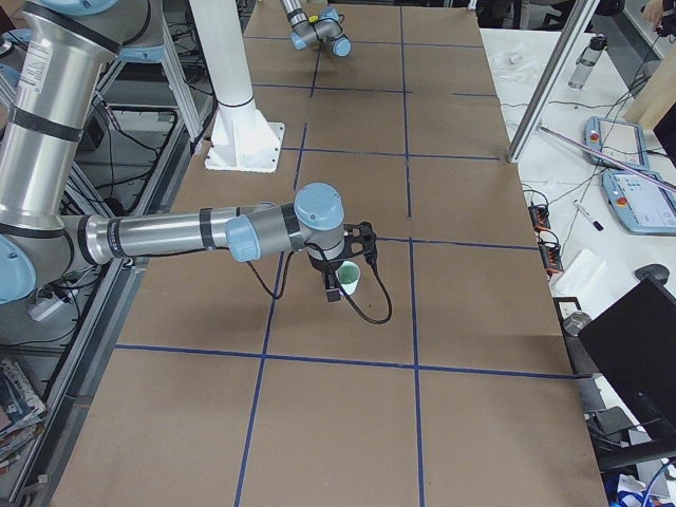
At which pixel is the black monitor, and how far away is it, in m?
(633, 341), 0.824 m
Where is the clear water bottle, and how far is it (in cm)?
(587, 59), 181.9 cm
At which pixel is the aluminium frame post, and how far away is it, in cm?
(581, 18), 101.6 cm
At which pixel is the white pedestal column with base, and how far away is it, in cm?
(244, 139), 138.3 cm
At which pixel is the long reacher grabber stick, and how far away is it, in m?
(638, 170), 1.522 m
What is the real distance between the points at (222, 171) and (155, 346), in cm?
65.6
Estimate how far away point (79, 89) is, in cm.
55.4
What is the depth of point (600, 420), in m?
1.01
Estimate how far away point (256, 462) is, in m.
0.88
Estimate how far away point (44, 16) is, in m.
0.50
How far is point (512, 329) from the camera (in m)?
1.07
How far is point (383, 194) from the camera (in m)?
1.35
